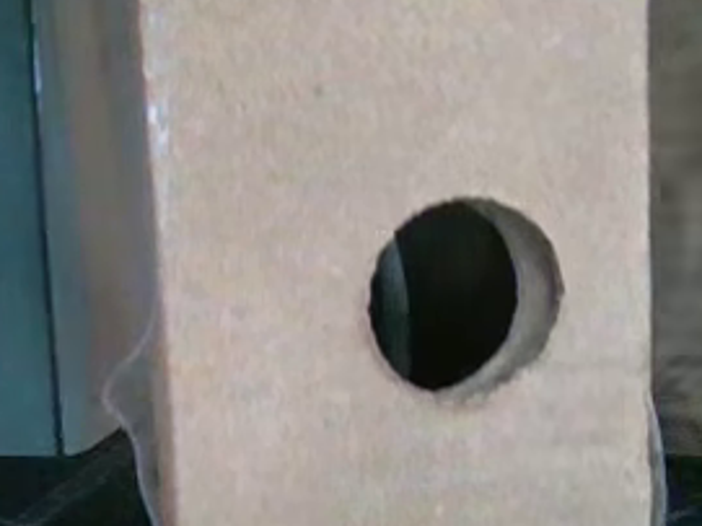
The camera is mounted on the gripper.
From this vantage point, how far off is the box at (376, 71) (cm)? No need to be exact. 11 centimeters.
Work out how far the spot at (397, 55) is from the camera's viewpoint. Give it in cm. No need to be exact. 11 centimeters.
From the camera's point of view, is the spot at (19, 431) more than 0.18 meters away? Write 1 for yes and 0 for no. 1
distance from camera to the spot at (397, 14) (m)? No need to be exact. 0.11 meters.
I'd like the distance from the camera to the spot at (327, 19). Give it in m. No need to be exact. 0.11 meters.
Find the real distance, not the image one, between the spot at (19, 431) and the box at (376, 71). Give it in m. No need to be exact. 0.23 meters.
